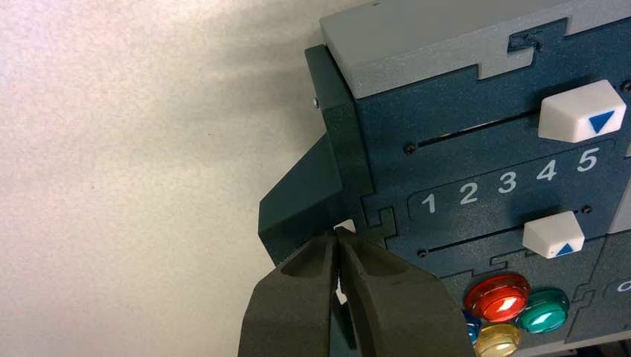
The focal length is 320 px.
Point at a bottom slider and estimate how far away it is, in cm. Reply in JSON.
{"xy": [555, 233], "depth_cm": 12.2}
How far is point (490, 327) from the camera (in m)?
0.177
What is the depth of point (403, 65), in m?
0.085
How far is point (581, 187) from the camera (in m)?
0.123
